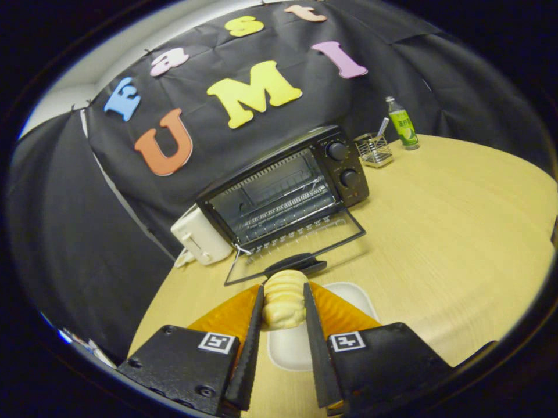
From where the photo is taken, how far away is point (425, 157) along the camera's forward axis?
16.31 inches

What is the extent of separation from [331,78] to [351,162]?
2.061ft

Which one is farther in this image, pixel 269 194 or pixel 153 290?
pixel 153 290

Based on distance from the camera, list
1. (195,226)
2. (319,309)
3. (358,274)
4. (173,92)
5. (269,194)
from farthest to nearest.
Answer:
(173,92) → (269,194) → (195,226) → (358,274) → (319,309)

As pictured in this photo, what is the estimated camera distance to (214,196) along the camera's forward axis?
0.370 meters

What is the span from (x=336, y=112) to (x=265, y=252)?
26.83 inches

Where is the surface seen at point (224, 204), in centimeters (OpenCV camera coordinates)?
(-12.6, -1.4, 42.9)

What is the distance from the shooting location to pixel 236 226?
0.431 meters

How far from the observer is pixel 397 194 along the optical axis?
0.355 m

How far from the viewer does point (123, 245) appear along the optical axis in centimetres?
69.8

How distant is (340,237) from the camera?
0.331 m

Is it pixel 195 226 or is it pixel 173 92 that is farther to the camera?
pixel 173 92

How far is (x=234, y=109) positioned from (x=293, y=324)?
859mm

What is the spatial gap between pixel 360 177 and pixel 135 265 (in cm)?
102.5

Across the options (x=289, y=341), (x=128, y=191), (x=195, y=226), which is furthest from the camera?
(x=128, y=191)

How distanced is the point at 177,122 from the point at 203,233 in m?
0.672

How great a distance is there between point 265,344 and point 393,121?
2.270ft

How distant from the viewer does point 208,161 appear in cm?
76.9

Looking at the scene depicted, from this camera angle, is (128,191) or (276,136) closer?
(276,136)

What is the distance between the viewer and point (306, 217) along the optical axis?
1.273 feet

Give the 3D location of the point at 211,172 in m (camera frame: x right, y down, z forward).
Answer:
(-0.293, -0.184, 0.784)

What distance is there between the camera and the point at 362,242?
0.294 m

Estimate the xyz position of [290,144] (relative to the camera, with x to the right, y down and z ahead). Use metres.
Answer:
(0.021, -0.136, 0.329)
